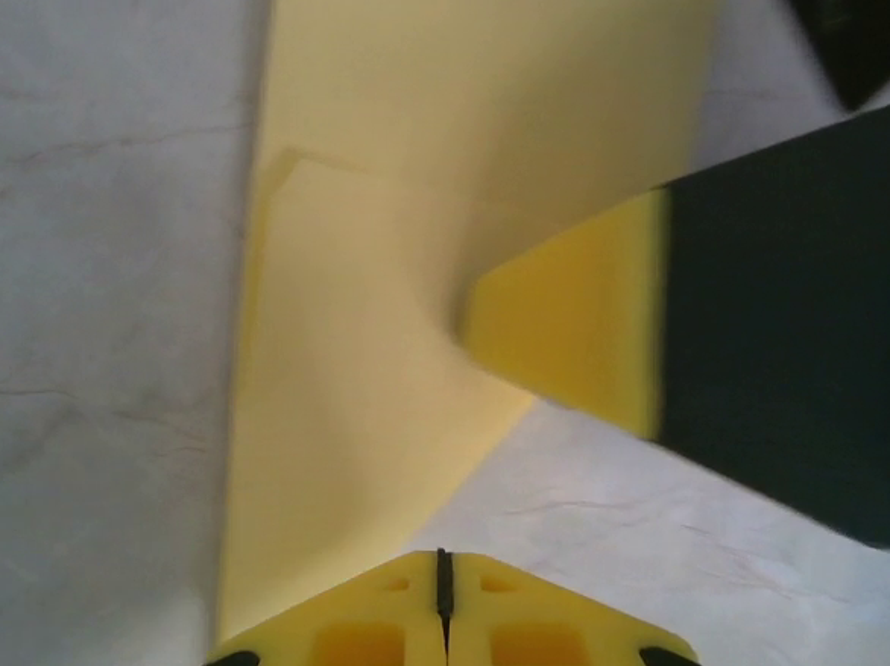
Before grasping the yellow paper sheet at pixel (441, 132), what lateral and vertical alignment move is needed?
A) left by 1 mm / up by 63 mm
B) left by 1 mm / down by 63 mm
A
How far does the camera sit from the yellow paper sheet?
A) 105 mm
B) 28 mm
C) 54 mm
A
